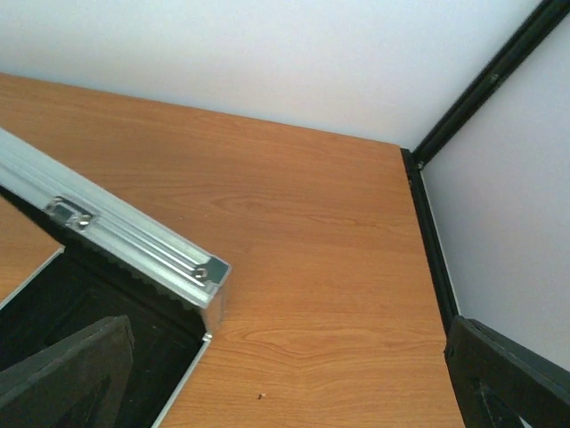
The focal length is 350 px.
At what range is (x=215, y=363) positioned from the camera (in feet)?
1.344

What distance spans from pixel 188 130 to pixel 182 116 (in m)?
0.034

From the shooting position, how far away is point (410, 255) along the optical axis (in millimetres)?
567

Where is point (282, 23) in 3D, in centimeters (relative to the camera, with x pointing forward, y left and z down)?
(50.0, 0.4, -27.4)

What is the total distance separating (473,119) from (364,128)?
0.624 feet

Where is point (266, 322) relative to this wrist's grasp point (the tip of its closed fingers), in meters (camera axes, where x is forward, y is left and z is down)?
(0.356, 0.025, 0.107)

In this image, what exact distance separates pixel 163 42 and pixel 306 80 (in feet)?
0.757

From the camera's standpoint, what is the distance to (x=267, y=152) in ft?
1.984

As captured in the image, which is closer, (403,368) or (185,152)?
(403,368)

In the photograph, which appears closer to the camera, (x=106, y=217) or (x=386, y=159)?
(x=106, y=217)

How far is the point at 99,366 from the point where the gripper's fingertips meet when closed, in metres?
0.047

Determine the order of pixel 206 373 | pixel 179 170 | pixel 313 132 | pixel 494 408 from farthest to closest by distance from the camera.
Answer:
pixel 313 132 → pixel 179 170 → pixel 206 373 → pixel 494 408

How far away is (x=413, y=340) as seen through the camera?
0.490 metres

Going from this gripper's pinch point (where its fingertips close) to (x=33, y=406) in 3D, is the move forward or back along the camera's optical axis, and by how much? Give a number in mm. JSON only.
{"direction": "back", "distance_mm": 35}

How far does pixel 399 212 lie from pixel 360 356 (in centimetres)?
26.3

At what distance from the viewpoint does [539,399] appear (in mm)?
62

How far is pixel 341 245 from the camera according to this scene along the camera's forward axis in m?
0.543

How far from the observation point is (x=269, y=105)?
0.625 m

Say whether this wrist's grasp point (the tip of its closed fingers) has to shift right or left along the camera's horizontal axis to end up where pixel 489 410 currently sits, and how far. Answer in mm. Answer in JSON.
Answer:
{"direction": "right", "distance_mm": 45}

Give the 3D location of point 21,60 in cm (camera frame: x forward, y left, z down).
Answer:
(53.9, 41.1, -23.9)

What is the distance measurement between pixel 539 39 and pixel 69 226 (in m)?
0.625

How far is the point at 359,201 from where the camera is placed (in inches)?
23.62

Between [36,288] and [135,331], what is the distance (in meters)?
0.121

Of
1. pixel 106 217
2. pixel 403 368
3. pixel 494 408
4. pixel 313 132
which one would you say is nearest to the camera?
pixel 494 408

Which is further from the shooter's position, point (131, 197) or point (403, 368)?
point (131, 197)

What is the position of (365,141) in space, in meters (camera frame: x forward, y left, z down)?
(0.686, -0.158, -0.142)

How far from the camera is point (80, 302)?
15.58 inches
